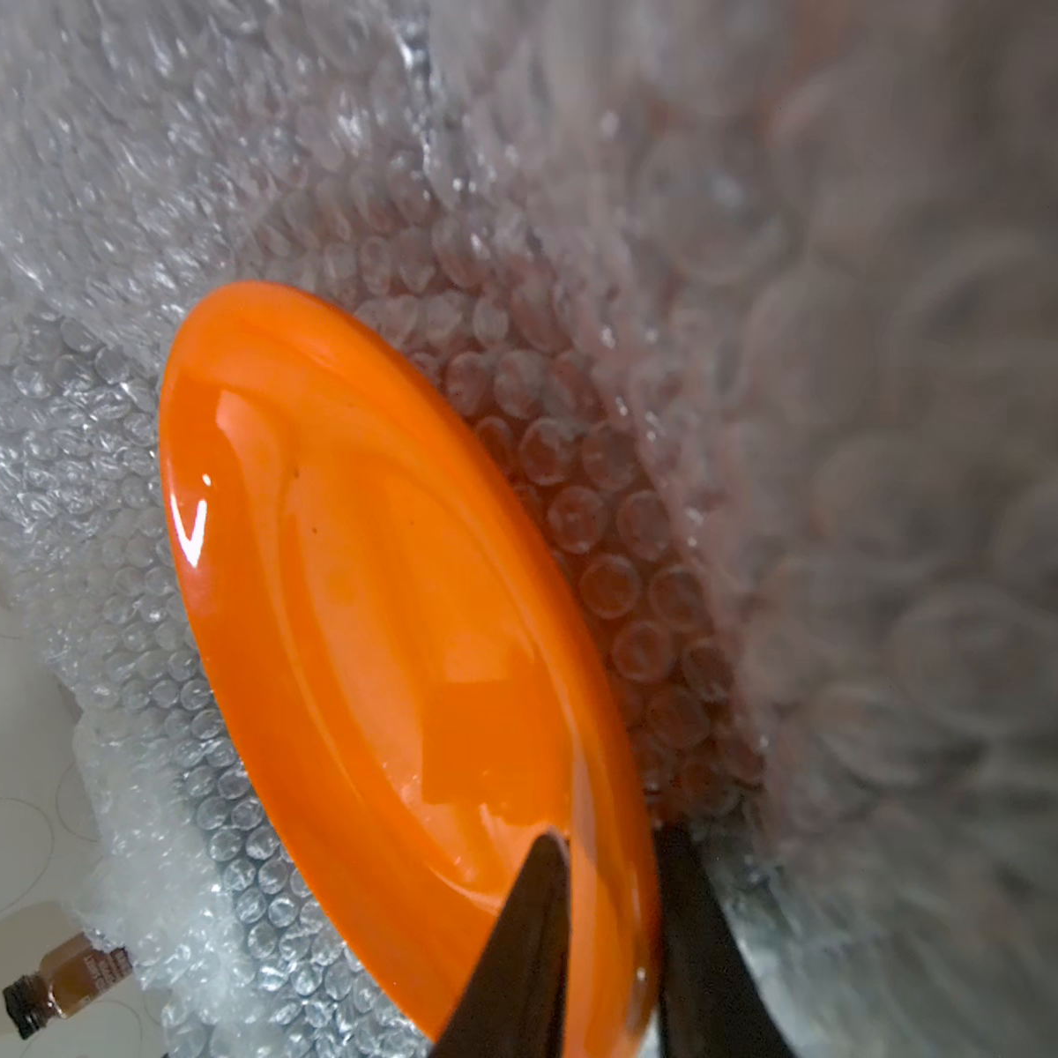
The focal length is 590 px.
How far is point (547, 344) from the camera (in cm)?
7.9
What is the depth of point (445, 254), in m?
0.082
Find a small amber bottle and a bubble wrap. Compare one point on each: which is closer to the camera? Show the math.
Small amber bottle: at (79, 972), depth: about 49.2 cm
Bubble wrap: at (738, 218), depth: about 6.0 cm
Comparison: 6.0 < 49.2
Closer: bubble wrap
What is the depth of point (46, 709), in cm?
62.5
